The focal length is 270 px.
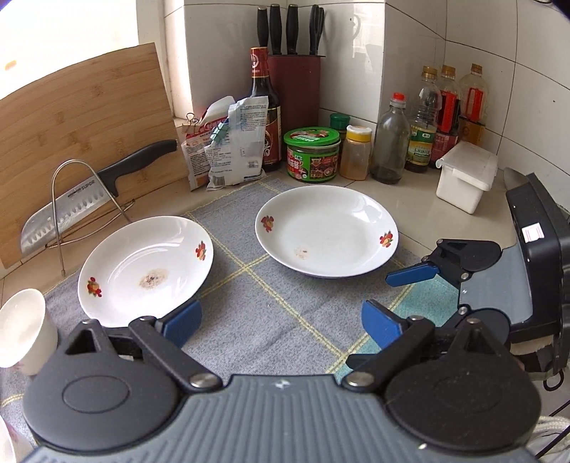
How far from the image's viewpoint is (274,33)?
1.379ft

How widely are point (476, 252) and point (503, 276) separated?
4.6 centimetres

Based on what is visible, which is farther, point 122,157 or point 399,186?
point 399,186

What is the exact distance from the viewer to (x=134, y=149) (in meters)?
0.339

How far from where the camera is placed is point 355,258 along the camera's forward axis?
31.9 centimetres

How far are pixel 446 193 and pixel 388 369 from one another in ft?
1.528

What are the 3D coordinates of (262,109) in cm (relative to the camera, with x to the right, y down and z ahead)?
(-3.4, -21.9, 41.4)

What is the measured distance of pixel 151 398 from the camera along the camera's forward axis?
49 mm

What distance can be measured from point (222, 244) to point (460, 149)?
1.714ft

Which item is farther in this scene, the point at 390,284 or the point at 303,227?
the point at 303,227

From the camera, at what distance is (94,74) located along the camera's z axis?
0.268 m

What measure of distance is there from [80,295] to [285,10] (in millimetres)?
631

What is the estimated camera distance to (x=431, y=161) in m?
0.526

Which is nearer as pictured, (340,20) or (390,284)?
(390,284)

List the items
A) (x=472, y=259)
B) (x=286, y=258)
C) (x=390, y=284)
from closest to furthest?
(x=472, y=259), (x=390, y=284), (x=286, y=258)

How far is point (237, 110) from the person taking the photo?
39.9 cm

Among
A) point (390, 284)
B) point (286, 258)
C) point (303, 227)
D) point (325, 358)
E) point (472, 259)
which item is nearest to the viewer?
point (472, 259)

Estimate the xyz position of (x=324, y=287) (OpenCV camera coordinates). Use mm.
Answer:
(46, 53, 289)

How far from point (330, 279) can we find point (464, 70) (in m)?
0.759

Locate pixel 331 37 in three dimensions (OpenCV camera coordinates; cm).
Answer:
(9.7, -40.2, 41.4)

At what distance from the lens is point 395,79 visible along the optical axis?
40.7 centimetres

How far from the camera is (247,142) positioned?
43.1 centimetres

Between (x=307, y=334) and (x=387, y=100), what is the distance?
433mm
